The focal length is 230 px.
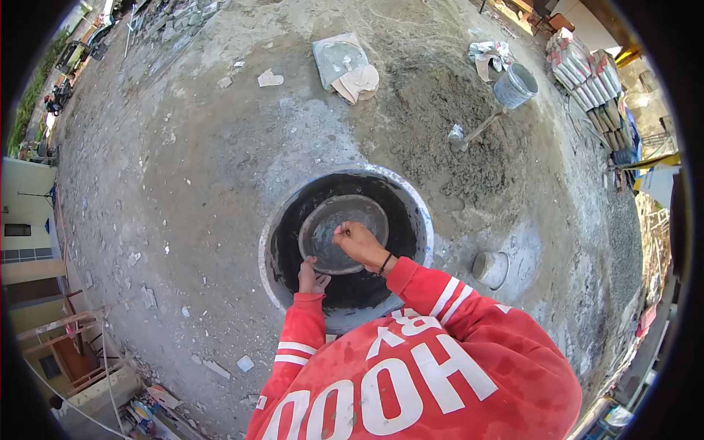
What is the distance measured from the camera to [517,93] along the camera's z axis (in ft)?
3.93

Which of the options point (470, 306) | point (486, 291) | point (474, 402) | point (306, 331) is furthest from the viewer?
point (486, 291)

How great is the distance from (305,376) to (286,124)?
1.63 meters

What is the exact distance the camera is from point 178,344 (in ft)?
5.34

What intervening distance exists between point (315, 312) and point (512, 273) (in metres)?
1.79

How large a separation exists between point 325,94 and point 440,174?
105.5cm

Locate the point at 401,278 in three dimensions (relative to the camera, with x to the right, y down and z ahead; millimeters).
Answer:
(102, 94, 394)

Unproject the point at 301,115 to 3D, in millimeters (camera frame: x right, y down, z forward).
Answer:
(-326, -842, 1540)

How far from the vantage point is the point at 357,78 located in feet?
4.56

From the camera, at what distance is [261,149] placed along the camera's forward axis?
59.95 inches

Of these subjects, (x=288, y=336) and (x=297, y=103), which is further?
(x=297, y=103)

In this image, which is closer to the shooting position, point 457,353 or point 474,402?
point 474,402

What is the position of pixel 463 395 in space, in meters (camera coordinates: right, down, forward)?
(0.121, 0.171, 0.156)

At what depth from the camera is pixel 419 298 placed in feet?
1.27

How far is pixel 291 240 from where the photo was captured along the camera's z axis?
951mm

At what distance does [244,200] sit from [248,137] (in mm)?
497

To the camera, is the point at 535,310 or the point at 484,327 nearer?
the point at 484,327

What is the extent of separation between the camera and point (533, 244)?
1505 mm

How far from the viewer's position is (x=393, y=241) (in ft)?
3.09

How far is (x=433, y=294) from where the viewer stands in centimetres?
37.4

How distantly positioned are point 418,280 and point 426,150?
1.35m

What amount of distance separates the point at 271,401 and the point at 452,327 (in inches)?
14.79

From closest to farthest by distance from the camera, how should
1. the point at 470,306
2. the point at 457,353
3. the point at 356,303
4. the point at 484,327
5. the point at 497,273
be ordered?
the point at 457,353 → the point at 484,327 → the point at 470,306 → the point at 356,303 → the point at 497,273
